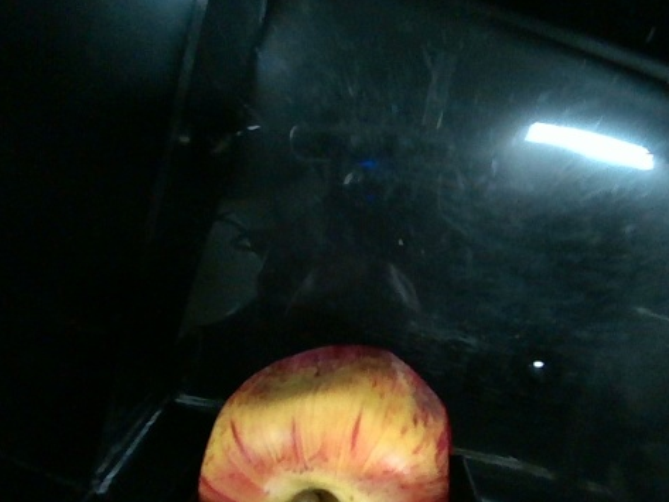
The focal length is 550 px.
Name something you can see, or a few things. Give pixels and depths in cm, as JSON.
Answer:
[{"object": "apple", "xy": [324, 491], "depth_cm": 12.4}]

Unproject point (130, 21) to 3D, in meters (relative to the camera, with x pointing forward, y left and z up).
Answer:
(0.136, 0.048, 0.054)

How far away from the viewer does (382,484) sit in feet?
0.378

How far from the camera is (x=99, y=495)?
6.66 inches

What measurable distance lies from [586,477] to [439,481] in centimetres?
11.2

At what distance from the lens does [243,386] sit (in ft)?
0.455

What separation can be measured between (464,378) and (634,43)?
0.122m

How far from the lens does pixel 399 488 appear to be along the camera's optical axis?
4.54 inches

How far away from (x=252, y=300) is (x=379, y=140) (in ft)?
0.236

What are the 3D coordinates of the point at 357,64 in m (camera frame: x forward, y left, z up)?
(0.182, -0.008, 0.060)

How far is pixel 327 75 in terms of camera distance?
18.3 cm

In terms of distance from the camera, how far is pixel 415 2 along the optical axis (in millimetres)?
175

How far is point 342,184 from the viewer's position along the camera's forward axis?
189 mm

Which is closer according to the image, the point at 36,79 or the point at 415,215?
the point at 36,79

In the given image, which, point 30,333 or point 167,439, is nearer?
point 30,333

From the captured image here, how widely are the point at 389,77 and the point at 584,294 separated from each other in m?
0.100

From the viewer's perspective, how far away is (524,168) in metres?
0.182
